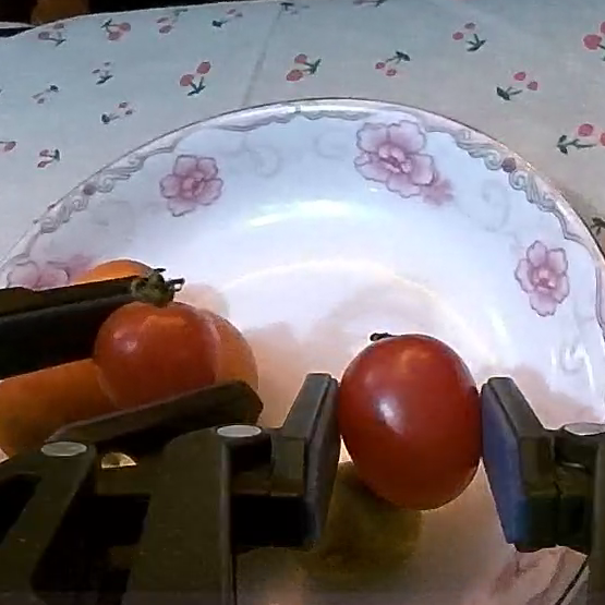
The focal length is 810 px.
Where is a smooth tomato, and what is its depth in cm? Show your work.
Pixel: (407, 398)
Edges: (404, 336), (414, 508)
Apparent size = sqrt((414 - 404)^2 + (508 - 336)^2) = 172 px
Real size ≈ 3.1 cm
Distance from the camera = focal length * real size / apparent size = 810 * 3.1 / 172 = 14.6 cm
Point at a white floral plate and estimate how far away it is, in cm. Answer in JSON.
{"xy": [322, 226], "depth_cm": 23.4}
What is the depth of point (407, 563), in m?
0.163
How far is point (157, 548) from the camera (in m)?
0.068
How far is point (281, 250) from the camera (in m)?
0.233
